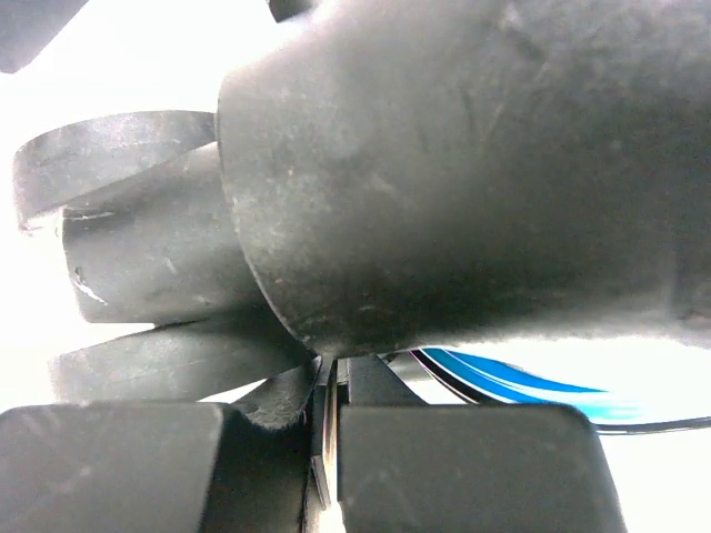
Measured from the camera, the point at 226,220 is 6.9 cm away.
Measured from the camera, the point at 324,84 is 5.6 cm away.
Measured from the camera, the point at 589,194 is 4.8 cm away.
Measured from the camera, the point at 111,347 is 8.5 cm away.
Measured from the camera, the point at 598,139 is 4.6 cm away.
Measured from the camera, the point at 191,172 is 7.2 cm away.
